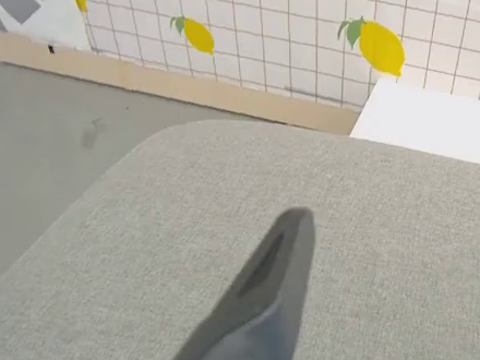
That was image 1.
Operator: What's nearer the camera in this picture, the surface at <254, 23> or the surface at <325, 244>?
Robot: The surface at <325, 244>.
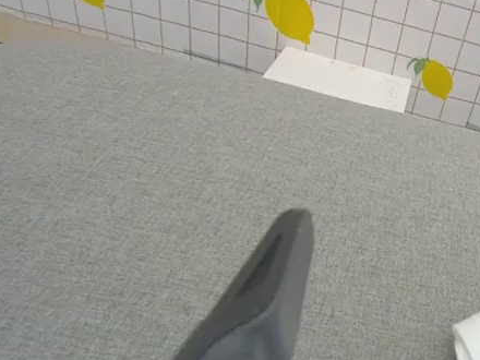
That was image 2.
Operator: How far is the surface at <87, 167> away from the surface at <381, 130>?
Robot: 180 mm.
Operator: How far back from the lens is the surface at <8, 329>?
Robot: 227 mm.
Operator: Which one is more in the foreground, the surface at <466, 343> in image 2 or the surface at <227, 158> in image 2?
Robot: The surface at <466, 343> in image 2.
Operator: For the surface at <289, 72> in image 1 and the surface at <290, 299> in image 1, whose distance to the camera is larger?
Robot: The surface at <289, 72> in image 1.
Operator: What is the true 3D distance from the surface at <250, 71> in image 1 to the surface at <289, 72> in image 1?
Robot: 77 mm.
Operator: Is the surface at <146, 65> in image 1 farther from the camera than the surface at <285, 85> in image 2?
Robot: Yes.
